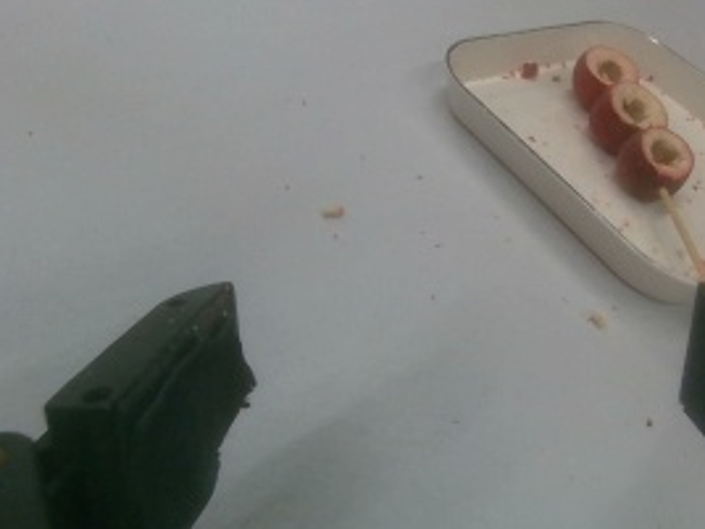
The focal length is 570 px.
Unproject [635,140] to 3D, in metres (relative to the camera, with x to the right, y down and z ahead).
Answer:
(0.111, -0.049, 0.215)

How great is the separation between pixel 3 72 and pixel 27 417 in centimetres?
13.1

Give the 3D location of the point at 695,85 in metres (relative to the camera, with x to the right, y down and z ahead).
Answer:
(0.177, -0.093, 0.280)

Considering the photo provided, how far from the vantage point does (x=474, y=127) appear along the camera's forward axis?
0.23 meters

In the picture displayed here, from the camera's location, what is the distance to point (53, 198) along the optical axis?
172 mm

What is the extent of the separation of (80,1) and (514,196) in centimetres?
19.0

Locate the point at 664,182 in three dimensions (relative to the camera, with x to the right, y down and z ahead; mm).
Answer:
(121, -32, 210)

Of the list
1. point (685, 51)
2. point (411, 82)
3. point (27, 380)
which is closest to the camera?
point (27, 380)

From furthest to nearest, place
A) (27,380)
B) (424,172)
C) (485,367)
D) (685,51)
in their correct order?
1. (685,51)
2. (424,172)
3. (485,367)
4. (27,380)

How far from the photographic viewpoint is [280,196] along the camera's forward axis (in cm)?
19.0

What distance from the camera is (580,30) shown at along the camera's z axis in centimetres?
28.4

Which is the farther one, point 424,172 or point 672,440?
point 424,172

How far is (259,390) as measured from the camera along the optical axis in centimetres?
14.4

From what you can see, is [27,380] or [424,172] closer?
[27,380]

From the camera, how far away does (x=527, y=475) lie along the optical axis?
141mm

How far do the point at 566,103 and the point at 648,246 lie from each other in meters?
0.09

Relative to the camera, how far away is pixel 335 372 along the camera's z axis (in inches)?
5.95

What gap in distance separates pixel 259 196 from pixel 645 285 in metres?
0.13

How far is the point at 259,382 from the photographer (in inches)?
5.72

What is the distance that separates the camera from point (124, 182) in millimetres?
181

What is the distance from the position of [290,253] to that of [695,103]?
237 millimetres

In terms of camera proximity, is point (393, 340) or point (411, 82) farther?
point (411, 82)

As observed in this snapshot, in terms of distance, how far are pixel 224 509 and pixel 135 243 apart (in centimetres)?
8.0
